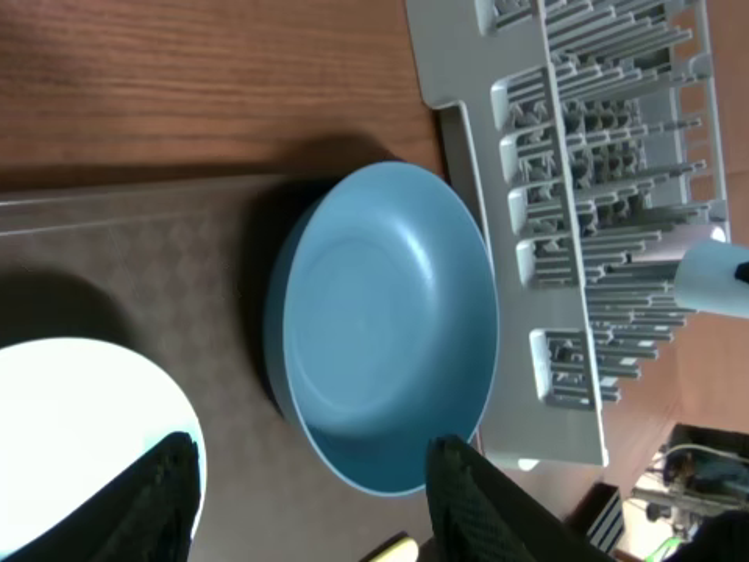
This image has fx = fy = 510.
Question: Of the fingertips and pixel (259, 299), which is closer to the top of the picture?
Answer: Pixel (259, 299).

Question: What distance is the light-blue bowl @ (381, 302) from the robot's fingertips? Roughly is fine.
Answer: 11 inches.

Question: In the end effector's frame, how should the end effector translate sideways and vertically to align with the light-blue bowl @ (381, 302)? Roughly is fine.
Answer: Right 2 inches, down 4 inches.

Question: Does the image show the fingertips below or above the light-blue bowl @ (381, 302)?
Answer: Below.

